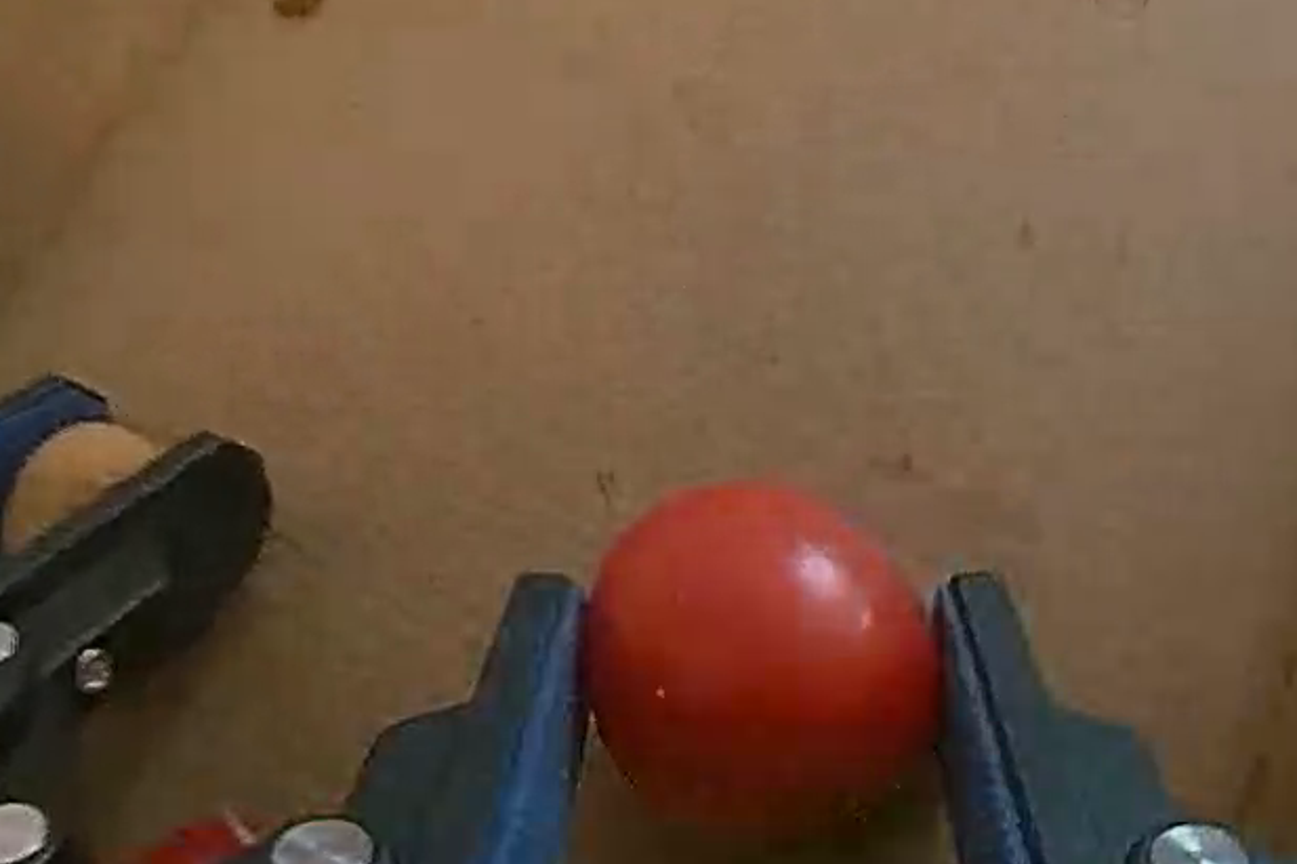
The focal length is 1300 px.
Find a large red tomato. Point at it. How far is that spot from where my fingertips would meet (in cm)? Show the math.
Where the fingertips would meet: pixel (761, 649), depth: about 12.9 cm
Large red tomato: pixel (759, 665), depth: about 10.4 cm
Forward = object depth - fingertip depth = 10.4 - 12.9 = -2.5 cm
Right of the fingertips: about 0.0 cm
Down from the fingertips: about -0.6 cm
Distance = sqrt(forward^2 + right^2 + down^2) = sqrt((-2.5)^2 + 0.0^2 + (-0.6)^2) = 2.6 cm
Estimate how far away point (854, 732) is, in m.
0.10
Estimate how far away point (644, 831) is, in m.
0.13
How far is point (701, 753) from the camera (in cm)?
10.5
